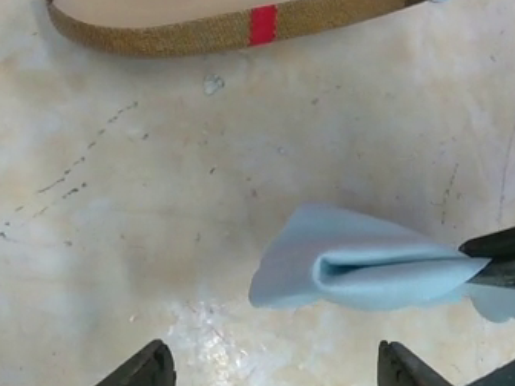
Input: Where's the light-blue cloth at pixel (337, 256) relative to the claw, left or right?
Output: It's right for the light-blue cloth at pixel (337, 256).
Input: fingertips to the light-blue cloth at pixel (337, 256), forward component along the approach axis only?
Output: Roughly 38 millimetres.
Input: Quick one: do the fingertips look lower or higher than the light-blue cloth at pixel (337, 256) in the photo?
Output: In the photo, the fingertips appear lower than the light-blue cloth at pixel (337, 256).
